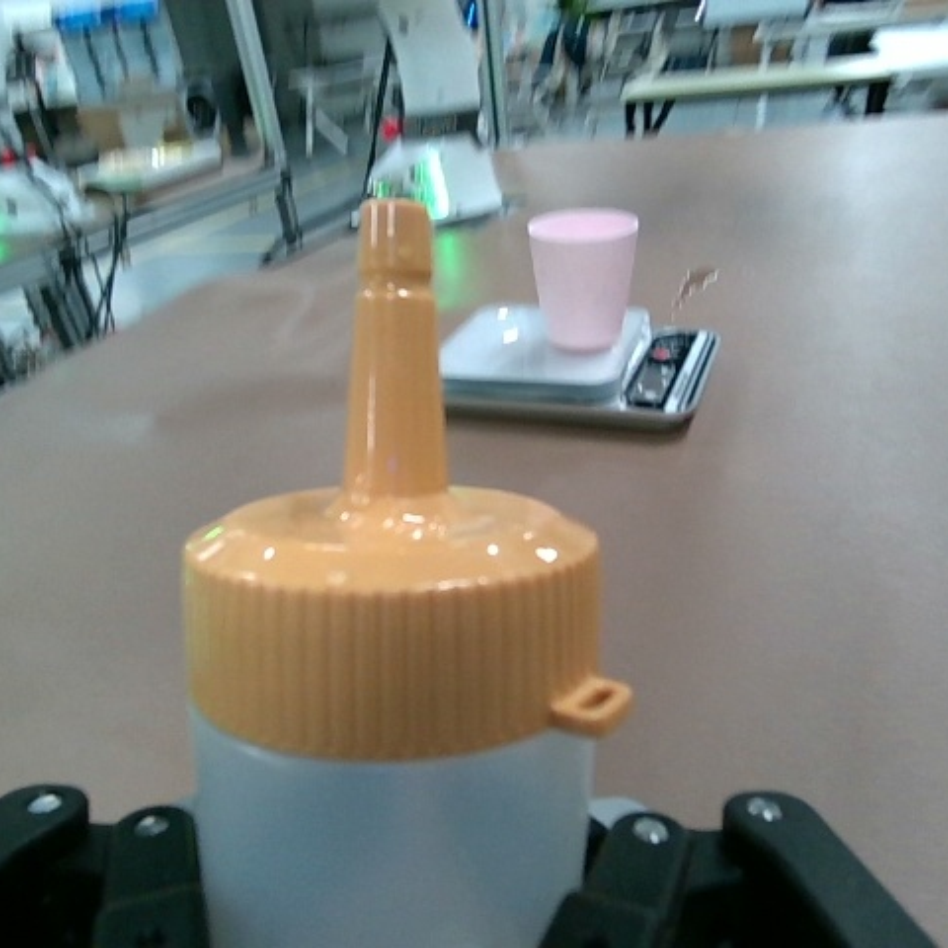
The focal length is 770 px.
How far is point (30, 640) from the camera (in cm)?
40.1
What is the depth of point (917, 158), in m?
1.146
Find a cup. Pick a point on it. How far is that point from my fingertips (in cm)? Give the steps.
Where the fingertips would meet: pixel (424, 755), depth ≈ 16.4 cm
Cup: pixel (585, 245), depth ≈ 49.8 cm
Ahead = object depth - fingertip depth = 49.8 - 16.4 = 33.4 cm
Right of the fingertips ≈ 8.3 cm
Down from the fingertips ≈ -21.1 cm
Total distance = √(ahead² + right² + down²) = √(33.4² + 8.3² + (-21.1)²) = 40.4 cm
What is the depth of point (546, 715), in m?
0.086
